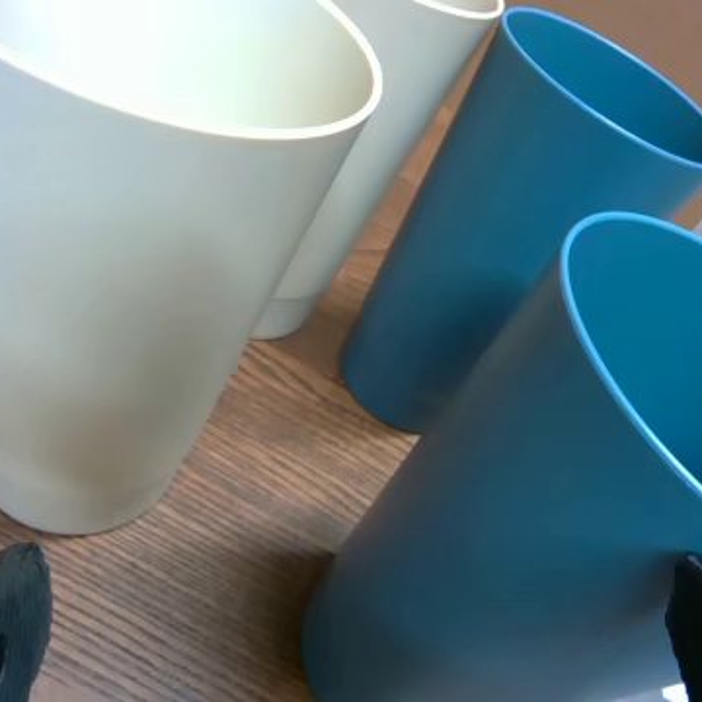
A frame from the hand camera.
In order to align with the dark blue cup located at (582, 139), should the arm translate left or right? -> Right.
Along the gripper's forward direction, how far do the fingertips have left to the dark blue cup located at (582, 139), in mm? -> 128 mm.
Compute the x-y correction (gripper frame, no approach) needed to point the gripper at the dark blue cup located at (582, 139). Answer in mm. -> Right by 65 mm, up by 47 mm.
